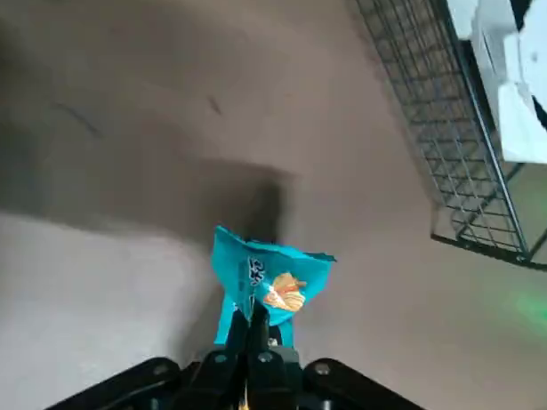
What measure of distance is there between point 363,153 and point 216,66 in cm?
10.2

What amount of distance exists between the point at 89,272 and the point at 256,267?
8.2cm

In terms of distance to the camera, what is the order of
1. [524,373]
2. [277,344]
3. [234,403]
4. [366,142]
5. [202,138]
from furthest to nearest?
[524,373]
[366,142]
[202,138]
[277,344]
[234,403]

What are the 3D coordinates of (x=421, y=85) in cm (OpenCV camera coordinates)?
(9.6, -7.8, 22.4)

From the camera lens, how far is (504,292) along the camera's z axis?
0.310m

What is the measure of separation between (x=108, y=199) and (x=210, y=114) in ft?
0.208

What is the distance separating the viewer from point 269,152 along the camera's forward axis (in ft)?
0.616

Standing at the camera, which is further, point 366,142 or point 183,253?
point 366,142

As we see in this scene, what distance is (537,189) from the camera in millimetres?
302

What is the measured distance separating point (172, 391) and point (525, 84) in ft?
0.803

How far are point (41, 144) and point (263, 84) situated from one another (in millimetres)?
106

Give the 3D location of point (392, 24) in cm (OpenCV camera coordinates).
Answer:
(7.1, -10.8, 20.6)

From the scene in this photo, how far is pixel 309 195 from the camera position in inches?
8.00

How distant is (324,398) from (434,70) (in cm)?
21.4

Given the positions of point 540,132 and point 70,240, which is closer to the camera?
point 70,240

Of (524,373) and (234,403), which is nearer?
(234,403)

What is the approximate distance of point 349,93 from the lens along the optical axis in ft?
0.666

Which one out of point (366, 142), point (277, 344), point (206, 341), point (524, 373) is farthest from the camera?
point (524, 373)

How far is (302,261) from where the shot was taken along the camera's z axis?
142mm

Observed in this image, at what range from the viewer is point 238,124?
0.178 m

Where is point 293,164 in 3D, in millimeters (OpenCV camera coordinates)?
(11, -23, 195)

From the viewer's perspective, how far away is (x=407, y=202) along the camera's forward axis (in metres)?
0.238

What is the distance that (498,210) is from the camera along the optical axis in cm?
28.2
